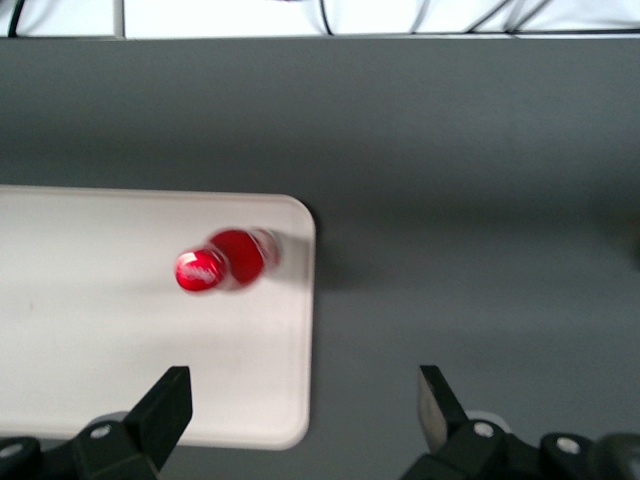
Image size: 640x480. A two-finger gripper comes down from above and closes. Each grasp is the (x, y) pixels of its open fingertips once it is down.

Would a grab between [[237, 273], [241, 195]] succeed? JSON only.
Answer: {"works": false, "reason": "finger_hits_object"}

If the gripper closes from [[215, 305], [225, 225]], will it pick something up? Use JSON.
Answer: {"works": true}

